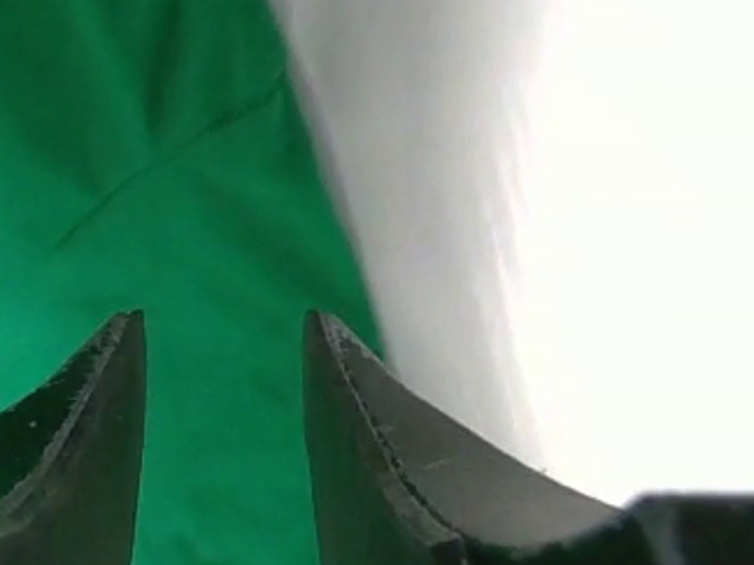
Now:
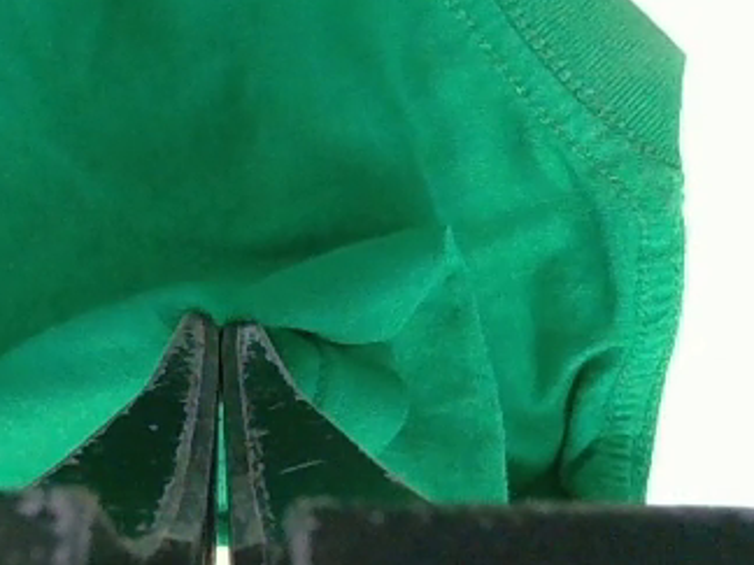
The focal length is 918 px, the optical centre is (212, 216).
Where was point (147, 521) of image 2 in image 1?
on the gripper
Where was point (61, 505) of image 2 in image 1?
on the gripper
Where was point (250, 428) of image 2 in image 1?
on the gripper
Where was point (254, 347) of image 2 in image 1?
on the gripper
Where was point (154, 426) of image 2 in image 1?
on the gripper
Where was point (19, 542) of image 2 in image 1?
on the gripper
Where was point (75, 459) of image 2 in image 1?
on the gripper
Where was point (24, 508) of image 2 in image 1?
on the gripper
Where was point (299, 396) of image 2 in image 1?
on the gripper
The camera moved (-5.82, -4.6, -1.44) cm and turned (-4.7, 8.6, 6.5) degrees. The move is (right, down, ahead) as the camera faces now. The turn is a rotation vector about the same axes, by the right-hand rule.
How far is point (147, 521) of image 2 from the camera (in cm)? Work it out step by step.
Same point in image 1: it moves with the camera, so can't triangulate
Depth ≈ 7.0 cm
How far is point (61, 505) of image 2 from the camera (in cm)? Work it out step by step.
Same point in image 1: it moves with the camera, so can't triangulate
Depth ≈ 3.6 cm
